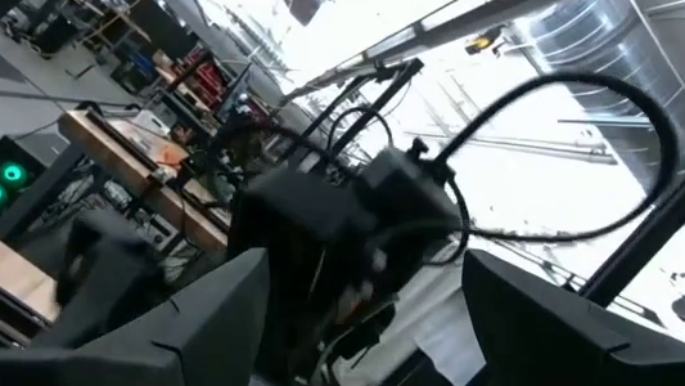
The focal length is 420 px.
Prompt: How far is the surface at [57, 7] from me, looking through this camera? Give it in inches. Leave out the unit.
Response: 176.9

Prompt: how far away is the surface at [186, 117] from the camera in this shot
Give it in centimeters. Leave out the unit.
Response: 278.6

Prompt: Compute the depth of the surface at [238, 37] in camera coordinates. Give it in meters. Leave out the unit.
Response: 5.012

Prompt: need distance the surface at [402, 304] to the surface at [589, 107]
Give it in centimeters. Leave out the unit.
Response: 228.4

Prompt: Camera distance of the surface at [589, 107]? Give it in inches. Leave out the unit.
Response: 101.9

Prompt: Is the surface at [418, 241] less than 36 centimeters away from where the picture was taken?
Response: Yes.

